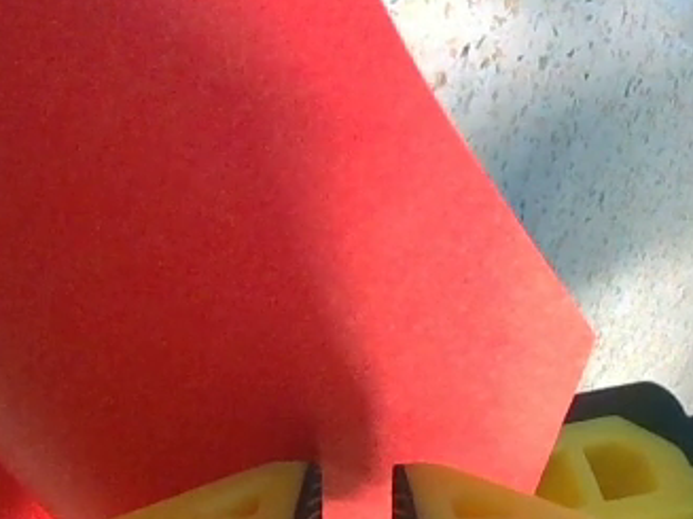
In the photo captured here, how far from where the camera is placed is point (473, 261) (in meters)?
0.093

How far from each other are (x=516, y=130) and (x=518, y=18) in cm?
2.5

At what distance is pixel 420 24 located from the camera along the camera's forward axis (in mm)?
133

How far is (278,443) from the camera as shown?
0.305ft

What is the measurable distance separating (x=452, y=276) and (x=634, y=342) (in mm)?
256

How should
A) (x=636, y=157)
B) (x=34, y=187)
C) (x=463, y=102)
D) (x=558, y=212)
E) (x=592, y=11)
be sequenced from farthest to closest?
(x=636, y=157) > (x=558, y=212) > (x=592, y=11) > (x=463, y=102) > (x=34, y=187)

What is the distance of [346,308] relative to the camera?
8.8 cm

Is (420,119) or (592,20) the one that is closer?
(420,119)

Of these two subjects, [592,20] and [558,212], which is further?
[558,212]

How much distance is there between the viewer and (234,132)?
7.5 centimetres

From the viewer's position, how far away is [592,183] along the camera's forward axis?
0.226 metres

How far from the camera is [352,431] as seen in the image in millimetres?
97

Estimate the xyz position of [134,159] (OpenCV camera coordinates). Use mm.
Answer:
(-19, -9, 72)

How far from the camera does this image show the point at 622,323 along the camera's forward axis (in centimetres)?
30.0

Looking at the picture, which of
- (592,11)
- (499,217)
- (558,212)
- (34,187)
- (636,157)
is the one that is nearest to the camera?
(34,187)

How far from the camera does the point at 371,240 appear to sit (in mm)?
85

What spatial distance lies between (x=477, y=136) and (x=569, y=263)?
0.082 metres

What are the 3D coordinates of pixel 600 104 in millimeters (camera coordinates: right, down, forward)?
(67, -41, 213)

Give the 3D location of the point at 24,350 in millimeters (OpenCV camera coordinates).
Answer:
(-30, 8, 76)

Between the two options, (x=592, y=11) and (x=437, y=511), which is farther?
(x=592, y=11)

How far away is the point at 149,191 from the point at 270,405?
0.028 m

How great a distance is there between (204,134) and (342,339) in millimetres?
28

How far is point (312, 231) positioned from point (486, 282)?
0.024 metres
